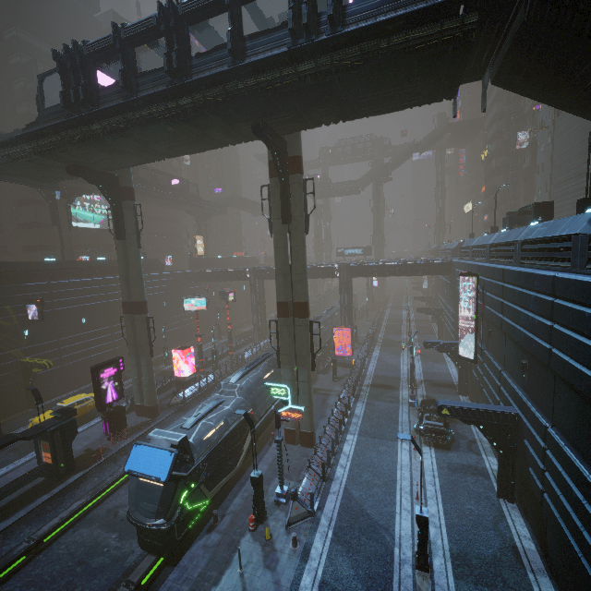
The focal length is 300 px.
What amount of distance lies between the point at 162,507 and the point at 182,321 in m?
36.4

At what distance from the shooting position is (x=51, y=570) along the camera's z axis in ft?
46.1

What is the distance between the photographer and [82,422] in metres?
25.4

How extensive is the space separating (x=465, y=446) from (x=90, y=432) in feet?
92.4

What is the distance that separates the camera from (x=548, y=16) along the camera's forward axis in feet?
30.6

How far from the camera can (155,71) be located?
14164 mm

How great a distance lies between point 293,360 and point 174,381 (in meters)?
18.0

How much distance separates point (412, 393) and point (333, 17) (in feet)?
81.8

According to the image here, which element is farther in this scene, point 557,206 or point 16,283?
point 557,206

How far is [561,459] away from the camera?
1052cm

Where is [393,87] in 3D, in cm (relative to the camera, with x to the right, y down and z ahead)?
(430, -910, 1291)

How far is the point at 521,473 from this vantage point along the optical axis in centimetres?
1482

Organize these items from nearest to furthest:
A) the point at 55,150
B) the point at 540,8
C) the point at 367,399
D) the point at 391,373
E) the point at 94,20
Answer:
1. the point at 540,8
2. the point at 55,150
3. the point at 367,399
4. the point at 391,373
5. the point at 94,20

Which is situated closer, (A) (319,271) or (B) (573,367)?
(B) (573,367)

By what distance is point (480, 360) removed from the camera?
21.8 meters

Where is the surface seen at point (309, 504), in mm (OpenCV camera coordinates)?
(742, 10849, 15328)

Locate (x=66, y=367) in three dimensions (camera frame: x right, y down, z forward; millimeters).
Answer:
(-24484, 7667, 31656)

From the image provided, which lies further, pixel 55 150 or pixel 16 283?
pixel 16 283

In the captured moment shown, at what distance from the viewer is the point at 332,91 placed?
13.0 meters

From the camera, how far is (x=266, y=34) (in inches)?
478

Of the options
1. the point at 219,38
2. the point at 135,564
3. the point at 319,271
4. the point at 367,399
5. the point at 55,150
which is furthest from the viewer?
the point at 319,271

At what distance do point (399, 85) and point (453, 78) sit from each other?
7.32ft

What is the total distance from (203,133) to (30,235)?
1465 inches
